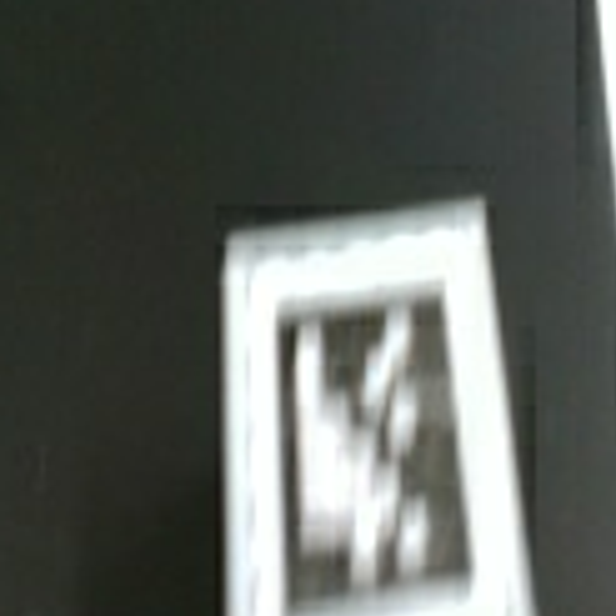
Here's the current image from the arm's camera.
| the spot at pixel <523, 443> camera distance | 0.116 m |
| the spot at pixel <112, 267> depth value | 0.125 m |
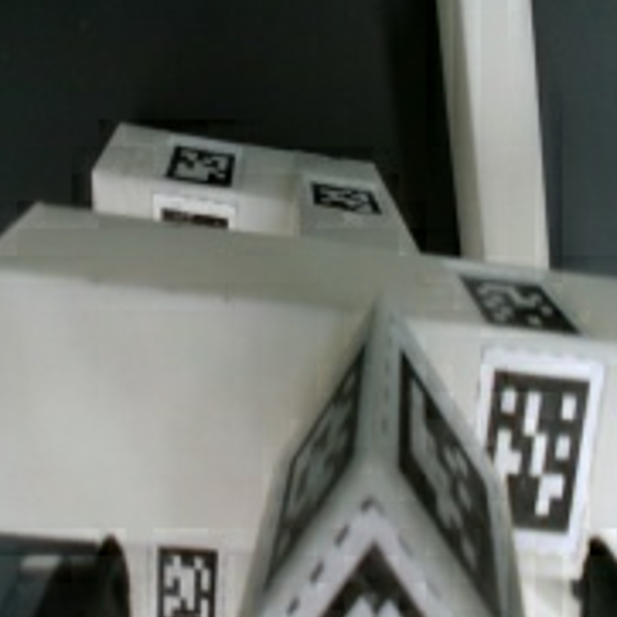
| the spot at pixel <373, 202> camera distance | 0.161 m |
| the spot at pixel <509, 397> depth value | 0.103 m |
